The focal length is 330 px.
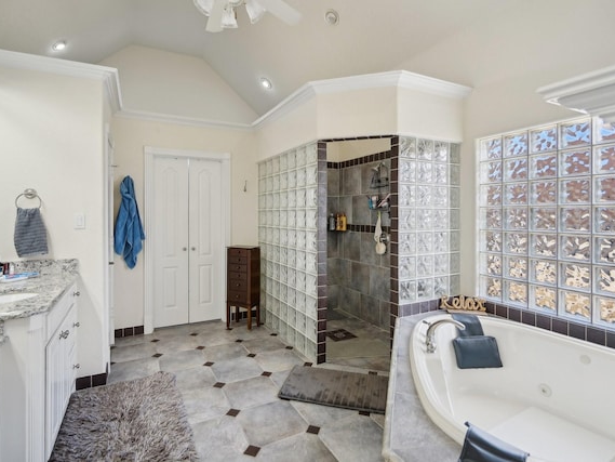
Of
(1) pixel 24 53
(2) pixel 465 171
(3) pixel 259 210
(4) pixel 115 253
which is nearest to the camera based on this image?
(1) pixel 24 53

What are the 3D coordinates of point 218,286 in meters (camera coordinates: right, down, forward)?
(-1.16, 0.72, 4.32)

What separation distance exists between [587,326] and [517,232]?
0.78 meters

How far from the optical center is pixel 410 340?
2.34 m

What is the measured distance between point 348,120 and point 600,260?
6.67ft

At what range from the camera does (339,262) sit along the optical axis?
4.89 meters

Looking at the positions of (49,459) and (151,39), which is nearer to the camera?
(49,459)

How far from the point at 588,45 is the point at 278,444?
315cm

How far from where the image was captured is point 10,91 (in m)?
2.34

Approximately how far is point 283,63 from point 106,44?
1847 millimetres

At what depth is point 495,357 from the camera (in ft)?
7.99

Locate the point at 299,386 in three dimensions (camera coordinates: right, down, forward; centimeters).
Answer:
(-6, 125, 267)

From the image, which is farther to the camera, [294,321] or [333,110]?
[294,321]

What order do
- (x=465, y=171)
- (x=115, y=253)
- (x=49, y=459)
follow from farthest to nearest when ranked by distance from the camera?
(x=115, y=253)
(x=465, y=171)
(x=49, y=459)

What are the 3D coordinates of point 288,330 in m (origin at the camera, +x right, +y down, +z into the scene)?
(-0.21, 1.07, 3.59)

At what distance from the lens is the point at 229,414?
2318 mm

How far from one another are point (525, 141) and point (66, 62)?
138 inches

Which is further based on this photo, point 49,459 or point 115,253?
point 115,253

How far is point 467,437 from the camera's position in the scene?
1.26m

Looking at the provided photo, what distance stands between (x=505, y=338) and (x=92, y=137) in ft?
11.5

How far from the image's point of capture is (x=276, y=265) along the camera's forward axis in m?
3.90

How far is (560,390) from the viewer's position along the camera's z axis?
217 centimetres

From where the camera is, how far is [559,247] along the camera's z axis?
242 centimetres
